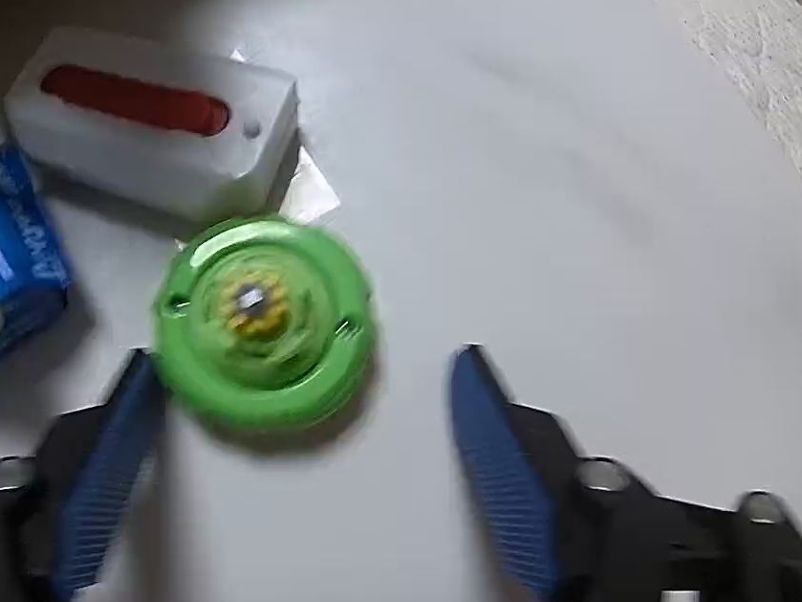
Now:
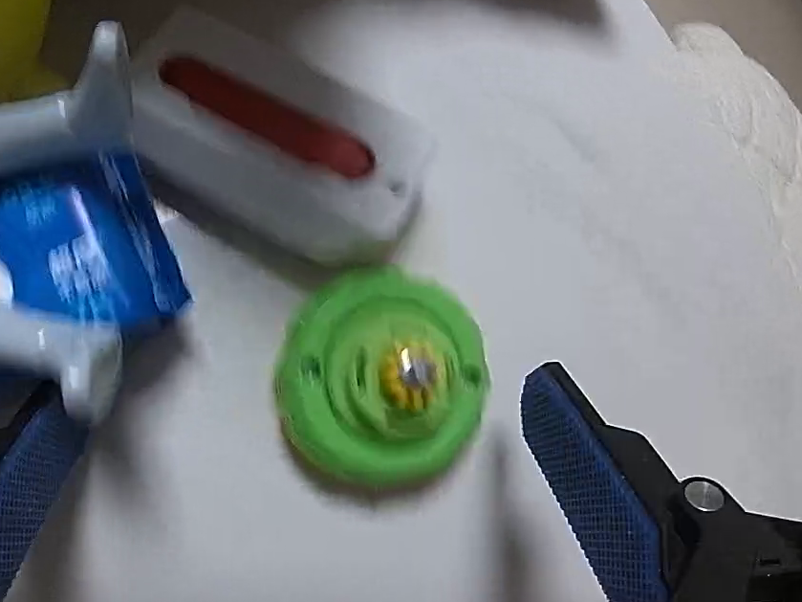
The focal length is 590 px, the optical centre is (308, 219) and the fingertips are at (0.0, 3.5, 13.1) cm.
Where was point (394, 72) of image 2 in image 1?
[269, 33]
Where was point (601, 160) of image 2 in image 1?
[520, 72]
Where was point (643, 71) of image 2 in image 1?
out of view
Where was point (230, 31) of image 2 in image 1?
[103, 35]
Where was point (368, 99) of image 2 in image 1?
[231, 62]
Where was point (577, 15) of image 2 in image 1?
out of view
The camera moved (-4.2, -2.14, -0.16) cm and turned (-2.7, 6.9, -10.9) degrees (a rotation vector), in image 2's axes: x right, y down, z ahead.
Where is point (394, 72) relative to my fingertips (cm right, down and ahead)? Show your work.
In image 1: (269, 33)
Lens distortion: small
Without the rotation = (269, 33) rotated by (2.7, -6.9, 10.9) degrees = (236, -11)
Shift in x = 236 - 394 = -158 px
Pixels from centre = 236 - 308 = -72 px
Depth = (focal length × move right - pixels from centre × move ahead) / shift = (590 × (-4.2) - (-72) × (-0.16)) / (-158) = (-2478 - 11.52) / (-158) = -2489.52 / (-158) = 15.8 cm
Right of the camera = (x - centre x) × depth / focal length = (394 - 308) × 15.8 / 590 = 2.3 cm
Down from the camera = (y - centre y) × depth / focal length = (72 - 219) × 15.8 / 590 = -3.9 cm
Offset = (right, down, depth) - fingertips = (2.3, -3.9, 15.8) - (0.0, 3.5, 13.1) = (2.3, -7.4, 2.7) cm
If I closed now, would that point be between the fingertips? no
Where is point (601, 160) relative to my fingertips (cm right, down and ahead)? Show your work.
In image 1: (520, 72)
Lens distortion: too large to triangulate
Depth by eye ≈ 16.2 cm
Right of the camera ≈ 8.9 cm
Down from the camera ≈ -1.8 cm
Offset = (right, down, depth) - fingertips = (8.9, -1.8, 16.2) - (0.0, 3.5, 13.1) = (8.9, -5.3, 3.1) cm
If I closed now, would that point be between the fingertips? no
